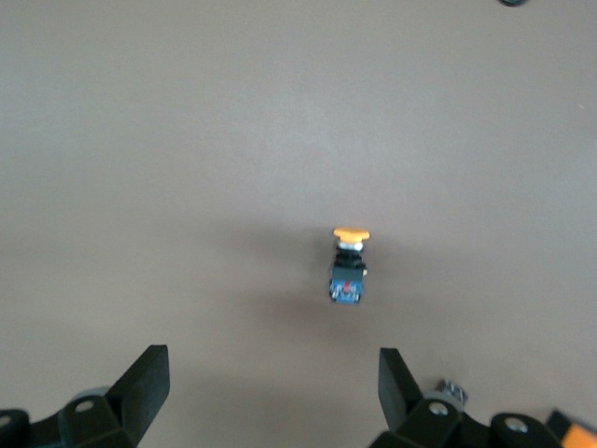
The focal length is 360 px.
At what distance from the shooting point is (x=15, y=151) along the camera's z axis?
431mm

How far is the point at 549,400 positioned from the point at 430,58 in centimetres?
41.4

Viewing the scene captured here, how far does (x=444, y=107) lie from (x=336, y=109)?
117 millimetres

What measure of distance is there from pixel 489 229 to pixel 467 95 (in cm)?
14.8

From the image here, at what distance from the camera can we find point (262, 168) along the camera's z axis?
1.352ft

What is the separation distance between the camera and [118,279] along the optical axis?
0.439 m

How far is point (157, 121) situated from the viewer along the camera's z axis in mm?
415

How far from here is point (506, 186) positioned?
39.5cm

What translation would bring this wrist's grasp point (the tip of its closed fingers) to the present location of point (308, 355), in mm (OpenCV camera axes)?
(20, 96, 268)

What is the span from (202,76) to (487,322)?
0.429 m

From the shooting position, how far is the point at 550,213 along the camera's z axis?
1.294 ft

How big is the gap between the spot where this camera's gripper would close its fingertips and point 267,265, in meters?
0.262

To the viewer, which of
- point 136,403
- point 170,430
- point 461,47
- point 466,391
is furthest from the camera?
point 170,430

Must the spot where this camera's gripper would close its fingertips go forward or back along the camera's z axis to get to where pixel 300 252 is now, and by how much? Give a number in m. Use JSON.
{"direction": "forward", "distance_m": 0.256}

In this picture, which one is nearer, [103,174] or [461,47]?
[461,47]

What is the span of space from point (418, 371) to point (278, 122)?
33.2 centimetres

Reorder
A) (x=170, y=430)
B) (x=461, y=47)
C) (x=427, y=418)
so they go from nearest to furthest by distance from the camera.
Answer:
(x=427, y=418)
(x=461, y=47)
(x=170, y=430)

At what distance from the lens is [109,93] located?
0.416 m

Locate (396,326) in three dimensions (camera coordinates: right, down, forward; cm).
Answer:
(11.2, 11.8, 42.1)

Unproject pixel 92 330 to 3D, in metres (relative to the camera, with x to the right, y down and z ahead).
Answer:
(-0.261, 0.132, 0.448)

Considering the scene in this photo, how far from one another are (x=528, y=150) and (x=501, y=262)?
0.414 feet

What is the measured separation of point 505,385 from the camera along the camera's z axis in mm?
418

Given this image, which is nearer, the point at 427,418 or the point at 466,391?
the point at 427,418

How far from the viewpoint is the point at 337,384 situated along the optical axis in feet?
1.421

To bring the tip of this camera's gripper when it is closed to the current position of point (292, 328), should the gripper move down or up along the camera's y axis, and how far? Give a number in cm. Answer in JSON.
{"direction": "down", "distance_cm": 6.2}

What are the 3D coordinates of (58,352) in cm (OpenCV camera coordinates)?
(-30.9, 16.2, 45.5)

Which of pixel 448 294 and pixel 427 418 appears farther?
pixel 448 294
